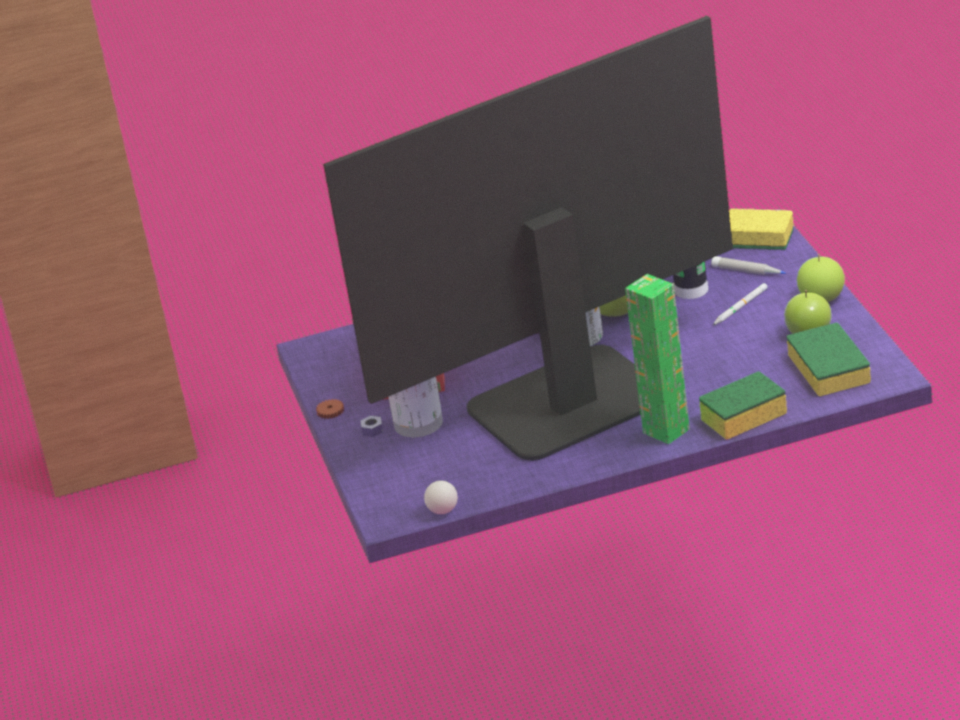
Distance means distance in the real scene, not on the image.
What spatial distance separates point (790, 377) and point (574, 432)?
0.29m

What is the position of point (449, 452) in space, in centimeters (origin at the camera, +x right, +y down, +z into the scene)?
(-3.8, 11.6, 324.9)

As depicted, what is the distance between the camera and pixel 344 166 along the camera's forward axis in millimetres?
2978

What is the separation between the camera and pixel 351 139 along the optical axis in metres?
5.73

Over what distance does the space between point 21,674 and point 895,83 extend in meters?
2.39

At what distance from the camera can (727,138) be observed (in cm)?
549.6

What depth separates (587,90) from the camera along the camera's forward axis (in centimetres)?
310.9

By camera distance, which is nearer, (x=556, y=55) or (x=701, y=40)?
(x=701, y=40)

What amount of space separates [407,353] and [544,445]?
21.7cm

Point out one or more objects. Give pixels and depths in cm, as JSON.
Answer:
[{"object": "box", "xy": [657, 358], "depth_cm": 313.2}]

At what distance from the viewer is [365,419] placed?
3313 mm

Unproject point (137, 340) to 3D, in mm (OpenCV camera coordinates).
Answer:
(-603, -34, 4580)

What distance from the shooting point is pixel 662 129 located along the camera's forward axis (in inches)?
125.65

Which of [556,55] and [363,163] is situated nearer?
[363,163]

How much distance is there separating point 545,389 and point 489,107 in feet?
1.44

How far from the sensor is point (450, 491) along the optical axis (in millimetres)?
3120

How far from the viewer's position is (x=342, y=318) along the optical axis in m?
5.09

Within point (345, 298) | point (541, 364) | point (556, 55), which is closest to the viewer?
point (541, 364)
